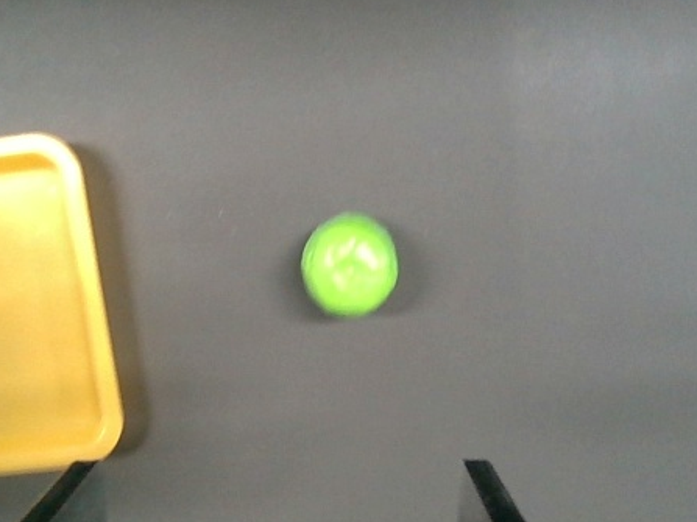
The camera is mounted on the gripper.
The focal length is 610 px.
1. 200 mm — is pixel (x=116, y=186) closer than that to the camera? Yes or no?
no
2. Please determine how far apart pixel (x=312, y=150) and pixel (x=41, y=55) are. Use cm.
23.0 cm
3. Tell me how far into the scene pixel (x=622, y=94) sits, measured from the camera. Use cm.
48.3 cm
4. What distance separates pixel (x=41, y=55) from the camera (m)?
0.466 m
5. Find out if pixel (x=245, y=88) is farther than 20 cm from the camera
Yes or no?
yes
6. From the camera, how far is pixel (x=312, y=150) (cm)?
48.1 cm
